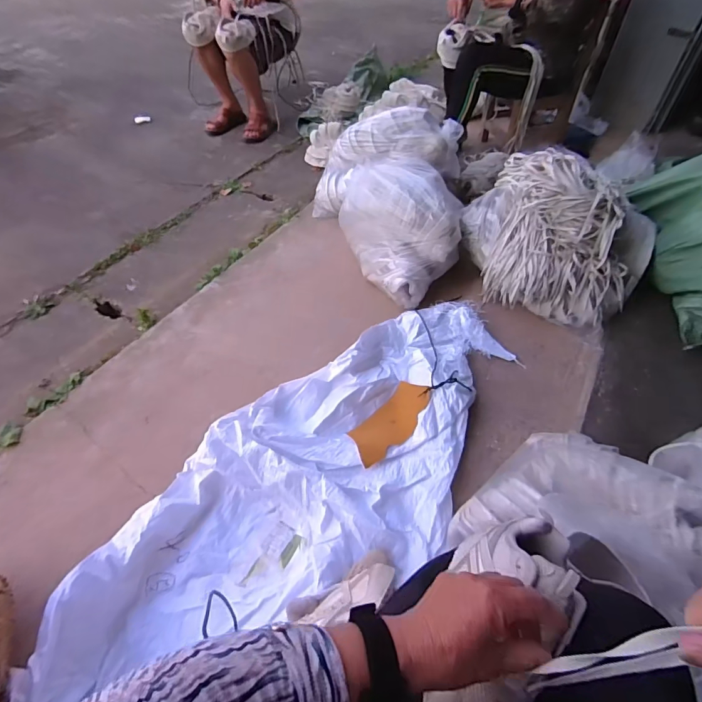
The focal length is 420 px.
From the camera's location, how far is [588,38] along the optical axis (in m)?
1.669

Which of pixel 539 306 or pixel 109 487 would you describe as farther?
pixel 539 306

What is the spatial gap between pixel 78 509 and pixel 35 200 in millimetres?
1768

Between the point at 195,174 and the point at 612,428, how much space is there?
1.989 meters

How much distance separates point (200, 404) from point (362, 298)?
583 millimetres

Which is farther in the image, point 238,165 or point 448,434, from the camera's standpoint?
point 238,165

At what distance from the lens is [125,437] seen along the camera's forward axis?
1069mm

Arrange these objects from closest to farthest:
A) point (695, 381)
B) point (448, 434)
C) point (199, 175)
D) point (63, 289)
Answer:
point (448, 434) → point (695, 381) → point (63, 289) → point (199, 175)

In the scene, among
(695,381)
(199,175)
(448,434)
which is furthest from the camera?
(199,175)

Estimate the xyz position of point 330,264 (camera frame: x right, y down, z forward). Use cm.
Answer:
(-6.9, -30.2, 145.2)

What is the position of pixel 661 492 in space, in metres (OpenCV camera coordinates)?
(0.532, 0.241, 0.712)

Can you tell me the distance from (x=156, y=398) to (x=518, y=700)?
1.019m

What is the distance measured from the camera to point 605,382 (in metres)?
1.088

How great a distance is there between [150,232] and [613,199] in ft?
5.421

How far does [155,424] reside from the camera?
1.088m

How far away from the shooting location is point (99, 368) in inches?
47.79

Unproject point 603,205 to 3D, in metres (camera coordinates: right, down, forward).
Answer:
(0.690, -0.400, 1.117)

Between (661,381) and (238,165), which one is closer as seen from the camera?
(661,381)

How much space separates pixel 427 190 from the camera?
1240 mm

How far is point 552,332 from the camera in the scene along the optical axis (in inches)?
47.44

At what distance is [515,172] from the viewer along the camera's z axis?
50.32 inches

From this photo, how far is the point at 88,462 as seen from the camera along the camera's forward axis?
103.5cm

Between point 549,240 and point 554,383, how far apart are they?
39.8 cm
